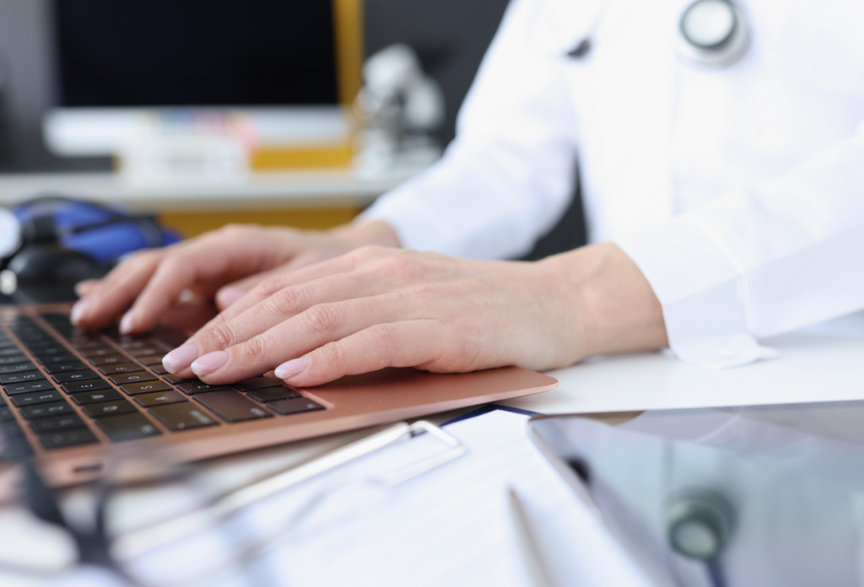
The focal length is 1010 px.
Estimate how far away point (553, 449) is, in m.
0.30
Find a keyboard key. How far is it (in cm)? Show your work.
Location: (232, 406)
Edge pixels: (195, 395), (272, 416)
Size in pixels = sqrt((272 - 195)^2 + (416 - 395)^2) = 80 px
Physical size ≈ 2.6 cm
Distance from the camera = focal length * physical size / size in pixels = 1010 * 2.6 / 80 = 32.8 cm
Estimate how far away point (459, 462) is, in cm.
30.2
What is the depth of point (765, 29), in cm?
47.6
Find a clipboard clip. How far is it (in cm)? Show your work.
Location: (290, 480)
Edge pixels: (111, 550), (454, 436)
Size in pixels = sqrt((454 - 111)^2 + (550 - 436)^2) = 361 px
Physical size ≈ 10.1 cm
Distance from the camera = focal length * physical size / size in pixels = 1010 * 10.1 / 361 = 28.3 cm
